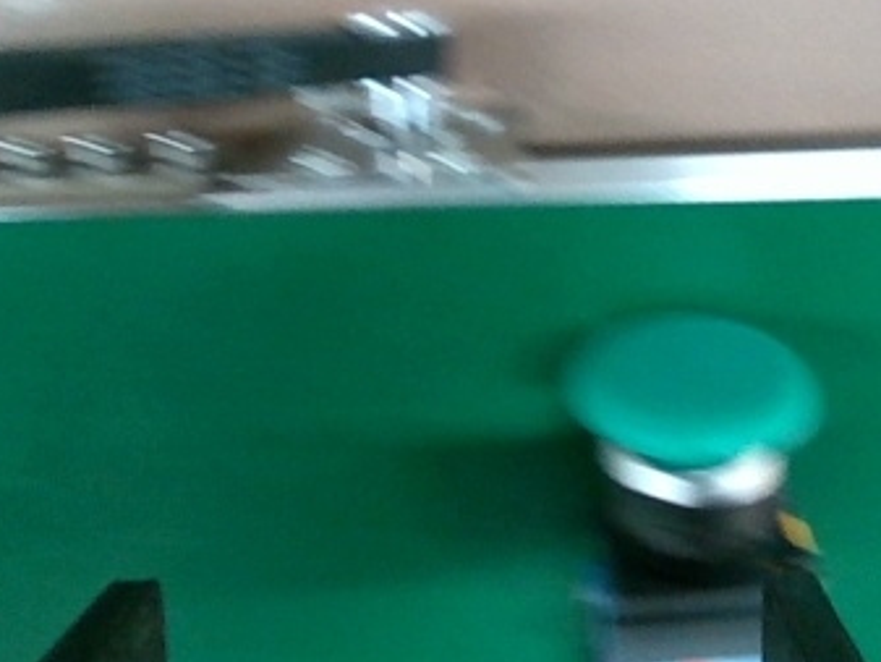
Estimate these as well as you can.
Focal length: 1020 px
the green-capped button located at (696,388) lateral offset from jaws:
right 39 millimeters
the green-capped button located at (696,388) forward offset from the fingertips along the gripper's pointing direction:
20 millimeters
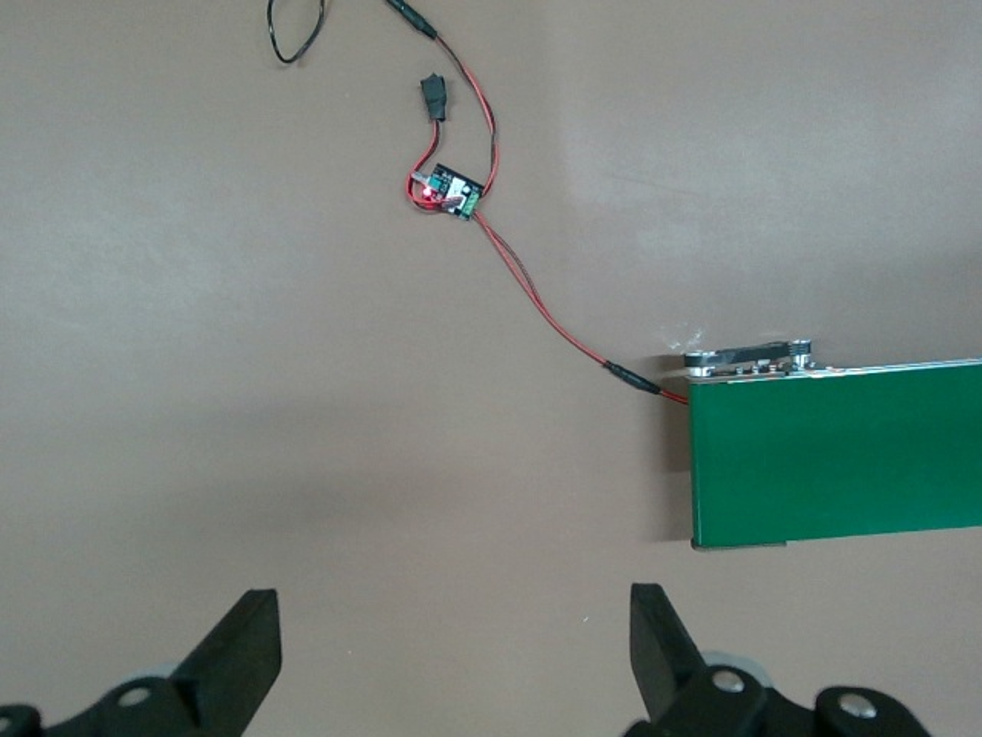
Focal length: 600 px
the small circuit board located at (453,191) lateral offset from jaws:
left 29 millimeters
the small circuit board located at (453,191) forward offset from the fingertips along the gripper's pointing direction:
401 millimeters
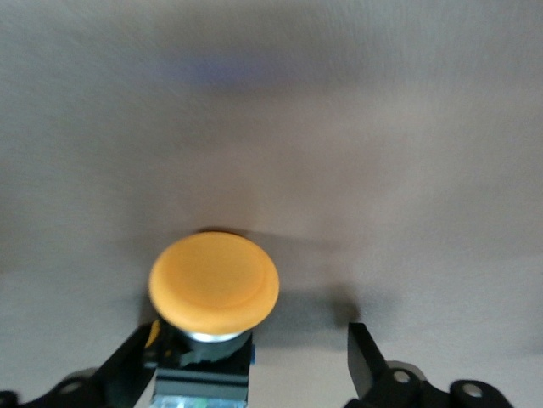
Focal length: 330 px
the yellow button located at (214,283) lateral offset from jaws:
left 7 millimeters
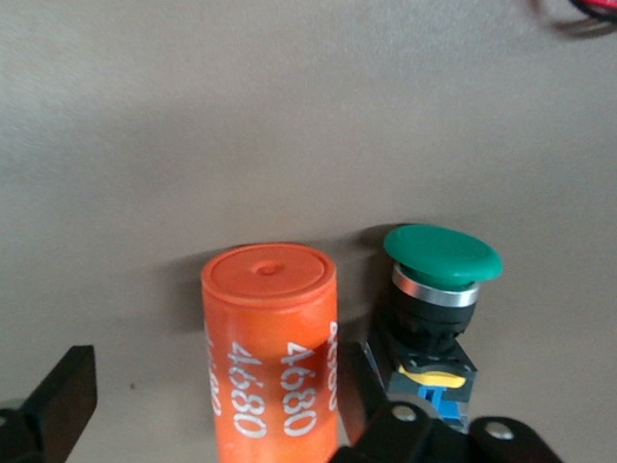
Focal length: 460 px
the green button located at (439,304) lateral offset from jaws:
right 75 millimeters
